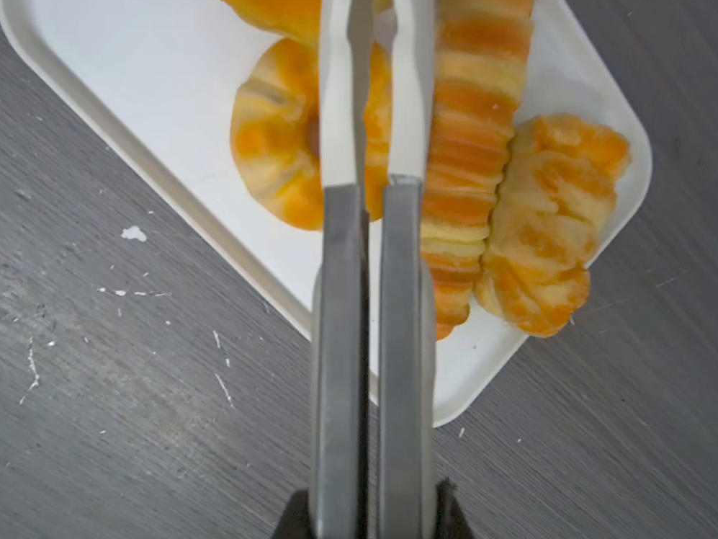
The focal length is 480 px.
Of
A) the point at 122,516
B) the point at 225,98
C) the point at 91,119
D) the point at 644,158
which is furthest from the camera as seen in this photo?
the point at 644,158

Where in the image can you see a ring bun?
(281, 138)

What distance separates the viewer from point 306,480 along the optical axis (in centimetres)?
28.8

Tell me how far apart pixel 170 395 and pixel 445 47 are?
219 millimetres

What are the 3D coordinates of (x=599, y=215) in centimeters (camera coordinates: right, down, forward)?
(12.5, -2.7, 24.7)

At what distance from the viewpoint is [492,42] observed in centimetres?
23.1

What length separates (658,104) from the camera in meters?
0.299

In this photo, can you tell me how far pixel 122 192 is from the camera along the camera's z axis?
0.237m

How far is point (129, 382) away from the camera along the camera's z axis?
0.255 meters

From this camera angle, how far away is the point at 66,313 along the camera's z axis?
0.792 feet

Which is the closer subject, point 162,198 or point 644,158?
point 162,198

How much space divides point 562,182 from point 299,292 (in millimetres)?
147

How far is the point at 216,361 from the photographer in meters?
0.263

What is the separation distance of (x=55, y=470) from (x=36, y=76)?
180 mm

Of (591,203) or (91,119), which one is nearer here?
(91,119)

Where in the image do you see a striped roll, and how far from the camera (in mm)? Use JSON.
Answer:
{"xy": [479, 83], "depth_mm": 233}

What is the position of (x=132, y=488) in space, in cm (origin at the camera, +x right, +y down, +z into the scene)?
(-11.8, 10.6, 26.5)

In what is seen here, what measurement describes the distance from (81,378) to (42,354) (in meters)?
0.021

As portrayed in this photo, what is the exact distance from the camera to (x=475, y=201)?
0.244 meters

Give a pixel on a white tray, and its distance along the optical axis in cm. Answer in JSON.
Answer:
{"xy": [86, 11], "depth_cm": 21.6}
